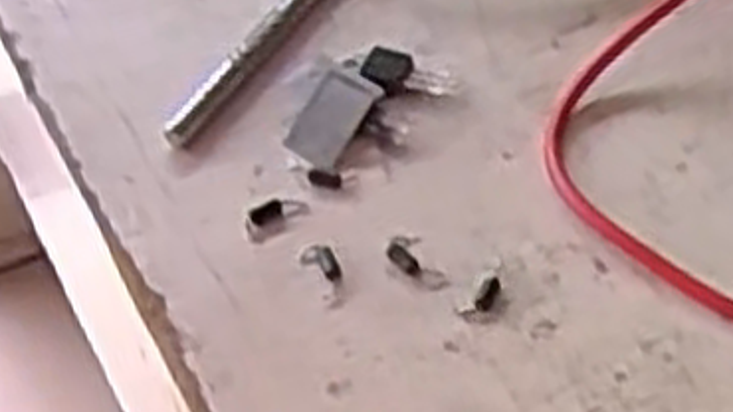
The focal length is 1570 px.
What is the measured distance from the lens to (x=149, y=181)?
314mm

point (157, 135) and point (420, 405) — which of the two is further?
point (157, 135)

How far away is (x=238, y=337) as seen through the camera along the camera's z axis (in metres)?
0.289

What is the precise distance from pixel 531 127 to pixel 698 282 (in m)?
0.050

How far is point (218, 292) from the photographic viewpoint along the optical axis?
295 mm

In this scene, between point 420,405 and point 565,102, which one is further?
point 565,102

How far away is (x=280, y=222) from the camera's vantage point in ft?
1.000

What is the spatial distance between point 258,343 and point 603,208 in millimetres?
72

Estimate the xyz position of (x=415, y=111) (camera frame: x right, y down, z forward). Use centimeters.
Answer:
(1.0, -1.9, 32.5)

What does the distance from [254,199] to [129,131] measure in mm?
32

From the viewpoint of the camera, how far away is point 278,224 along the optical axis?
1.000ft

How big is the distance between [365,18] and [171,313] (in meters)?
0.089

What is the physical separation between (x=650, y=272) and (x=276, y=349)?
7.2 centimetres

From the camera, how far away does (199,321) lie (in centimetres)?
29.1

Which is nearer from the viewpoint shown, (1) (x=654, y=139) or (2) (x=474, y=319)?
(2) (x=474, y=319)

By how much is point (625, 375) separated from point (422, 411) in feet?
0.121

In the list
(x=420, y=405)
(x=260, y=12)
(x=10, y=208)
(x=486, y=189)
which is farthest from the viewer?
(x=10, y=208)

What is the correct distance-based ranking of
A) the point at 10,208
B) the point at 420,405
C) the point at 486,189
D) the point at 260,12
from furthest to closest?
the point at 10,208, the point at 260,12, the point at 486,189, the point at 420,405

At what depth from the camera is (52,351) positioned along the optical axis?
1211 mm

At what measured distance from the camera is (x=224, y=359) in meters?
0.286

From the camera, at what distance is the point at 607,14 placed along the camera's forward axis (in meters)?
0.345

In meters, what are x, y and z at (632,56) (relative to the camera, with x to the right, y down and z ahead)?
(0.056, -0.031, 0.328)

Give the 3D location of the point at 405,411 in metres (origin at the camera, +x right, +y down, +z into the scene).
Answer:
(0.007, 0.036, 0.276)
